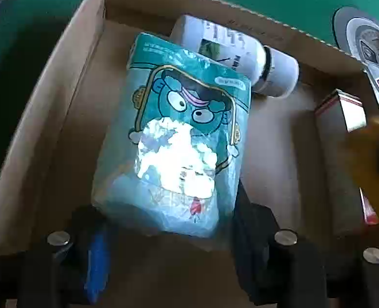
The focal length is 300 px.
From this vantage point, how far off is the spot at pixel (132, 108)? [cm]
About 9.6 cm from the camera.
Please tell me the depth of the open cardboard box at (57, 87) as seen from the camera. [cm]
It's 12.3 cm away.
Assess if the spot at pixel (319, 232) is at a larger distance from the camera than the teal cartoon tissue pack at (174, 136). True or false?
True.
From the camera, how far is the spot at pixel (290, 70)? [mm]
The camera is 175 mm from the spot at pixel (290, 70).
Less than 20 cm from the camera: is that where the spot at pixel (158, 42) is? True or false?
True.
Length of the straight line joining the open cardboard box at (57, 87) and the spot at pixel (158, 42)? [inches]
~2.0 in
